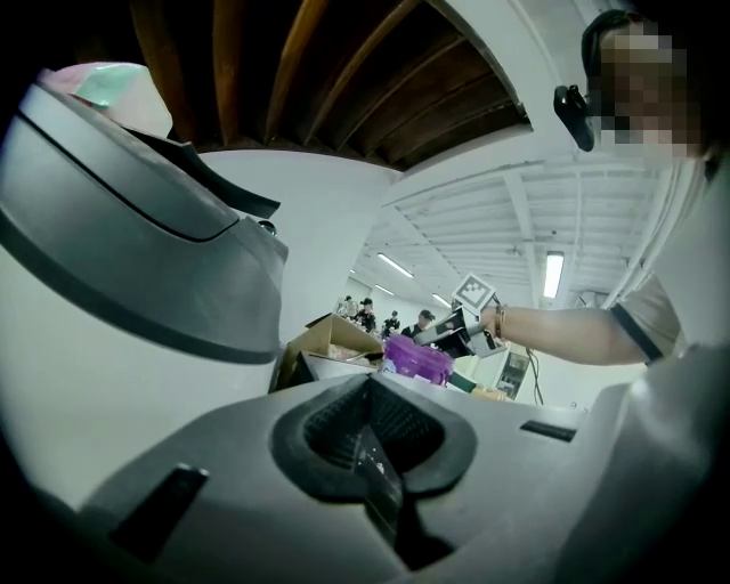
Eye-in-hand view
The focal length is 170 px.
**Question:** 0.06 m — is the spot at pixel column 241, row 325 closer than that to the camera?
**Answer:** no

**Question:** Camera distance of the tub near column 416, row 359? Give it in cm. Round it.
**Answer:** 31 cm

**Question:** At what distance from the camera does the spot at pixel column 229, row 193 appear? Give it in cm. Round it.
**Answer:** 19 cm

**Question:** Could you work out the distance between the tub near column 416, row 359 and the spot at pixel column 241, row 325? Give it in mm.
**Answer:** 299 mm

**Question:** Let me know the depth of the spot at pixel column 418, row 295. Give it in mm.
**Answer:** 4983 mm

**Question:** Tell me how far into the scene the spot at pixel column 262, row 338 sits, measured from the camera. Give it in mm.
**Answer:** 112 mm

